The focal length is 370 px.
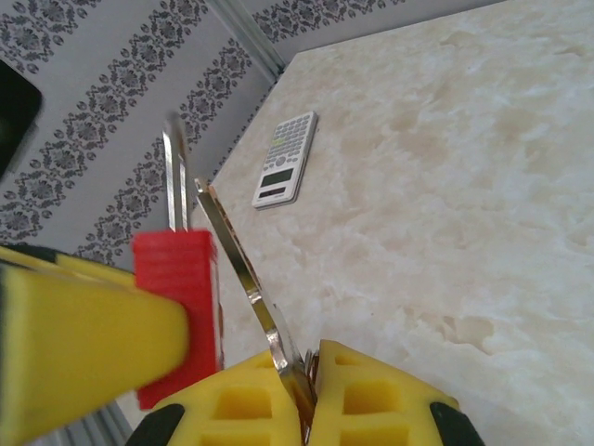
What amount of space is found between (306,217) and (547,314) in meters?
0.284

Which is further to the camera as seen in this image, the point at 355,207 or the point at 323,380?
the point at 355,207

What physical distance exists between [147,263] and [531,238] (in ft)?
1.025

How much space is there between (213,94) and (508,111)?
0.564 m

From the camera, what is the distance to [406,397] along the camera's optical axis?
66 mm

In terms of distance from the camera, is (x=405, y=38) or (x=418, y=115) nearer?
(x=418, y=115)

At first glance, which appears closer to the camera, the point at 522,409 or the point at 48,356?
the point at 48,356

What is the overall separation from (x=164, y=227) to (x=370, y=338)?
525 millimetres

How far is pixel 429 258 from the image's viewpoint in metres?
0.346

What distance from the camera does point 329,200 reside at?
1.546 feet

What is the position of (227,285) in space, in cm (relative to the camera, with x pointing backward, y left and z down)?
(-50.3, 9.5, 8.1)

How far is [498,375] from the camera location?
0.265 meters

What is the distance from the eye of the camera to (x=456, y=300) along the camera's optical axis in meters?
0.311

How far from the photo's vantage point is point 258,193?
551mm

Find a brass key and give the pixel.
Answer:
(237, 265)

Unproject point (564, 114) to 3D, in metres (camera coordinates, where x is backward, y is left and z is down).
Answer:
(-0.340, -0.252, -0.105)

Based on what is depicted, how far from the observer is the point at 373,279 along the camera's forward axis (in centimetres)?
37.1

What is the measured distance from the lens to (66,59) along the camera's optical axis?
0.575 m
